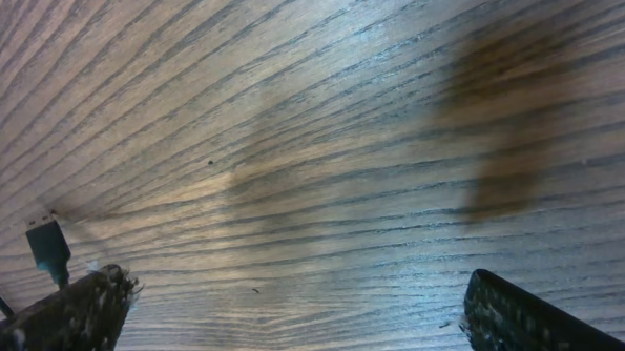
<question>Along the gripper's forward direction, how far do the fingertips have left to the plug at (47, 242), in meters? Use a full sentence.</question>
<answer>Measured along the approach axis, the fingertips are short of the plug at (47, 242) by 0.08m.</answer>
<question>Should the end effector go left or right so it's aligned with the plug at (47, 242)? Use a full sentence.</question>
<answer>Relative to the gripper, the plug at (47, 242) is on the left.</answer>
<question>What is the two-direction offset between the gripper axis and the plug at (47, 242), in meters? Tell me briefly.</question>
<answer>Go 0.14m to the left and 0.05m down.</answer>
